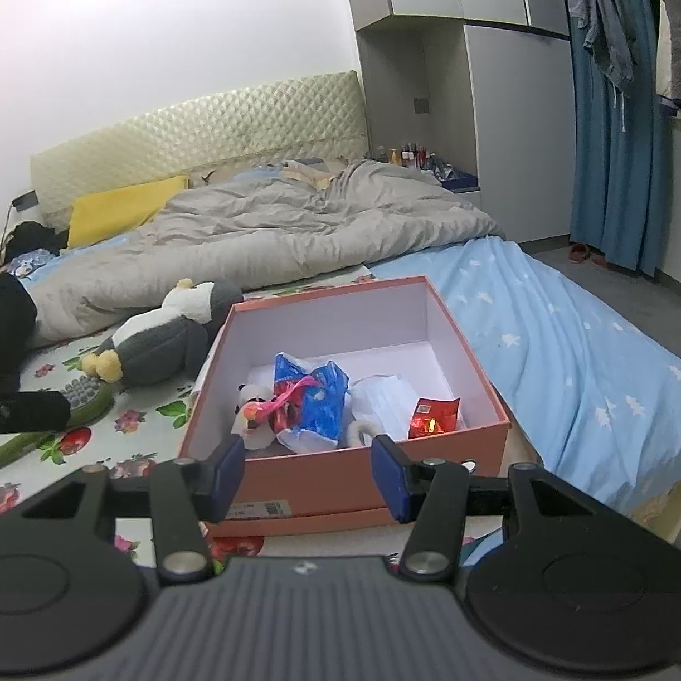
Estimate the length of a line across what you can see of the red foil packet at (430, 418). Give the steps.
True size: about 5.5 cm
Edge pixels: (412, 418), (457, 418)
Size in pixels = 457 - 412 = 45 px
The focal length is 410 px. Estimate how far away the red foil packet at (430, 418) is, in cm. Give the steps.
Depth = focal length * true size / size in pixels = 410 * 5.5 / 45 = 50.1 cm
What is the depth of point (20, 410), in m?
0.149
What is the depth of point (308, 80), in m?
1.817
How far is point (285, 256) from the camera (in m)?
0.907
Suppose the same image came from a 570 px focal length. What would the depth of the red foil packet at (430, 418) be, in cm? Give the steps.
Depth = focal length * true size / size in pixels = 570 * 5.5 / 45 = 69.7 cm
